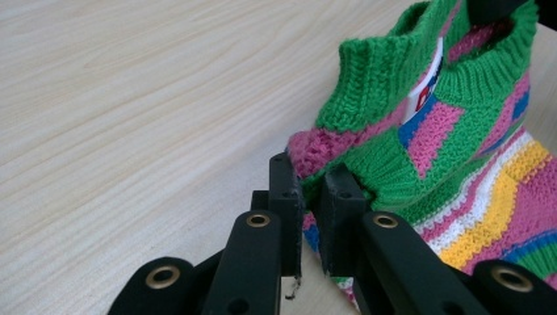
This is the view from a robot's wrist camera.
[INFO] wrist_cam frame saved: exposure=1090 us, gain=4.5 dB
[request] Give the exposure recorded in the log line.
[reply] 1090 us
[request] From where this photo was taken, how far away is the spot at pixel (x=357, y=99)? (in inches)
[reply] 3.4
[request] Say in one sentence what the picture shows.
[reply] A black gripper has its jaws at a brightly coloured, striped knitted item above a pale wood-grain surface.
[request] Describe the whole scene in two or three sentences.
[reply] A black gripper reaches in from the bottom of the view, with its jaws at a colourful knitted item. The knit is mostly green and pink, with stripes of white, yellow and blue, and it has a white label near its ribbed edge. A pale wood-grain surface fills the background, and part of a black object shows at the top right.
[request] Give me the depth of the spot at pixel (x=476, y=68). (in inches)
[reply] 4.9
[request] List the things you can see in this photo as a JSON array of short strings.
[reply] ["black gripper jaws", "colourful knitted item", "pale wood-grain surface", "black object at the top right edge"]
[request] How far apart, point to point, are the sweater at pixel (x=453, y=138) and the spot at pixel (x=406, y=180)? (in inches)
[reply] 1.2
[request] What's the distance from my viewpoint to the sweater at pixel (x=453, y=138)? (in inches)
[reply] 4.7
